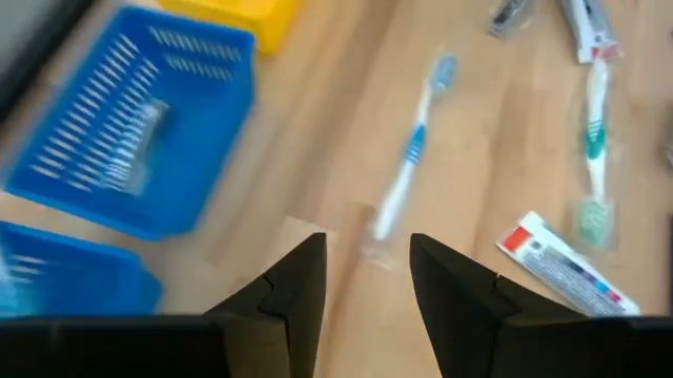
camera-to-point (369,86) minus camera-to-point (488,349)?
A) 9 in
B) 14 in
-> A)
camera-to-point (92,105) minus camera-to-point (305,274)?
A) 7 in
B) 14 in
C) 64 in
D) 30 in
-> A)
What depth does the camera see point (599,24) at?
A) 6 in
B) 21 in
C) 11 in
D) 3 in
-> C)
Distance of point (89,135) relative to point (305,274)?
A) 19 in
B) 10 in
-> B)
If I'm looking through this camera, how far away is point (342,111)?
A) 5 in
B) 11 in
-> B)
